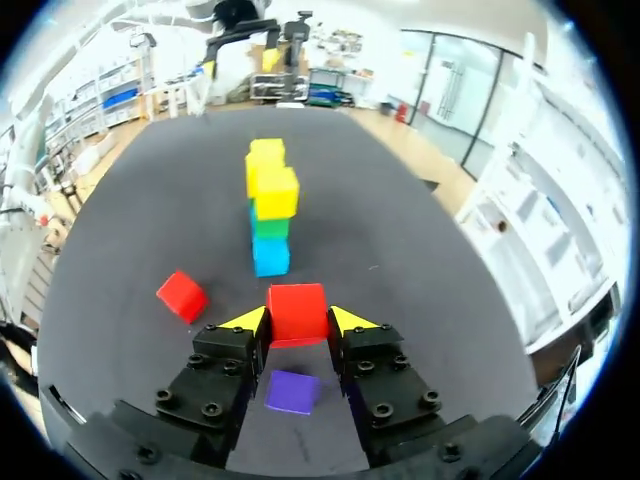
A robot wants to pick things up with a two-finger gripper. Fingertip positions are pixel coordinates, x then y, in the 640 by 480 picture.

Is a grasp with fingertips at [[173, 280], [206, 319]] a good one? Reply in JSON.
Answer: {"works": true}

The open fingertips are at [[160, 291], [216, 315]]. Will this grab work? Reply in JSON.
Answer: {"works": true}

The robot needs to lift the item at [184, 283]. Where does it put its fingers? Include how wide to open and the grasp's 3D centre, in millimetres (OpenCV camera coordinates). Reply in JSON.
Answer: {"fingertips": [[163, 312], [191, 277]], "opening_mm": 45, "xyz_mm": [-118, 56, 162]}

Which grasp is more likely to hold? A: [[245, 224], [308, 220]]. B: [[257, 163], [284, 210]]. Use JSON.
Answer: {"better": "A", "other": "finger_hits_object"}

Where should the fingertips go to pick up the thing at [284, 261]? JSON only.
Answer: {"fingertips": [[236, 195], [299, 191]]}

